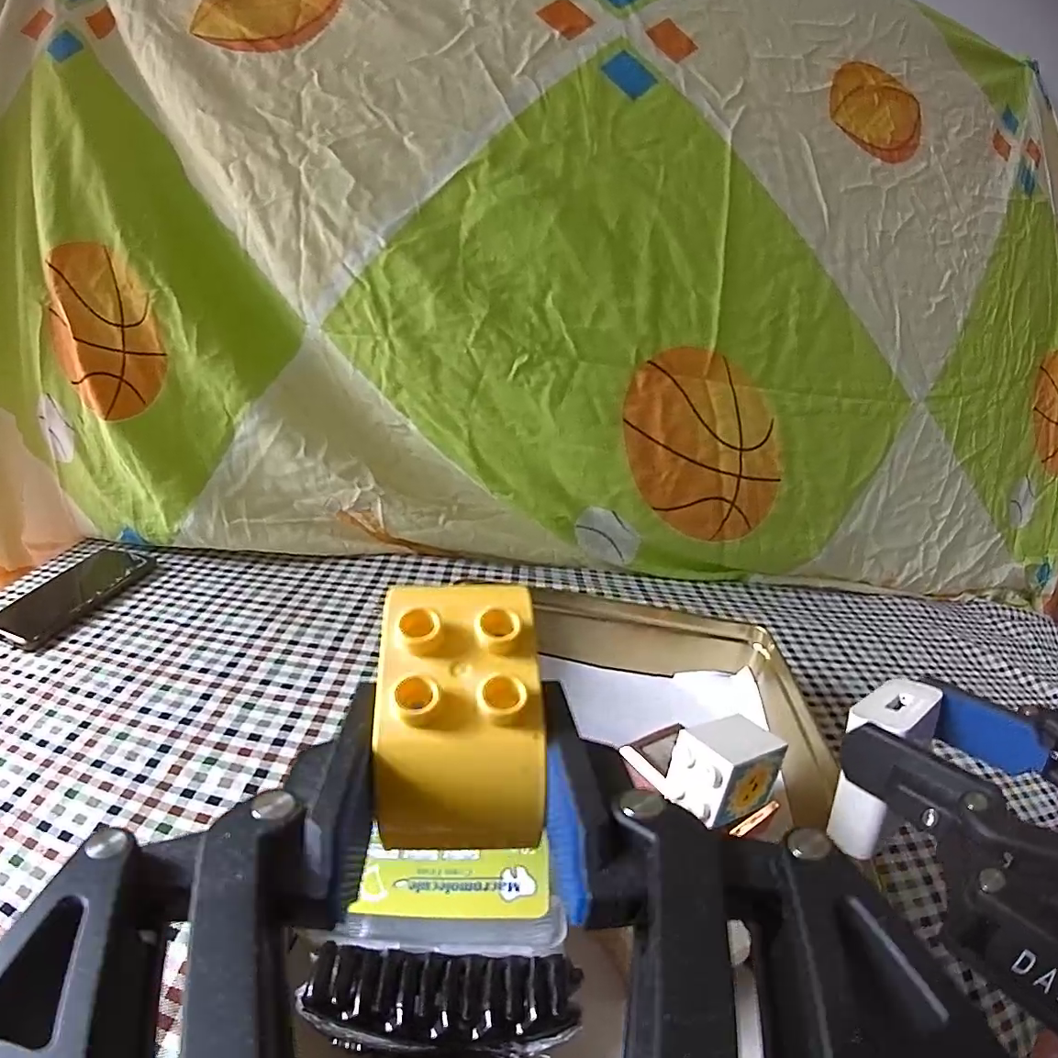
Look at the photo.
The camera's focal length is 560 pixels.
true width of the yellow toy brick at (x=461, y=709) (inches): 1.2
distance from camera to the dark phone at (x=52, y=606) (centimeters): 34.6
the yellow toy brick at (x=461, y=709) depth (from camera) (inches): 3.9
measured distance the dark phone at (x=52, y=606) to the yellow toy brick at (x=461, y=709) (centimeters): 39.4
